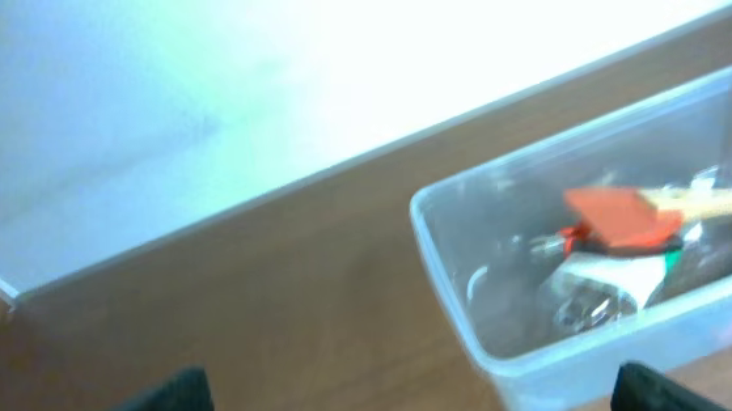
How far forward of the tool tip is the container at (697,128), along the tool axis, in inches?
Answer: 12.6 inches
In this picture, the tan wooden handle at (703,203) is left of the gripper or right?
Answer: right
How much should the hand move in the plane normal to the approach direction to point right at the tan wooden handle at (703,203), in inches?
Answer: 9.1 inches to the right / 2.1 inches down
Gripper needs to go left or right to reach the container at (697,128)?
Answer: right
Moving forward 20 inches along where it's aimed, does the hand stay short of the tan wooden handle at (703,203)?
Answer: no
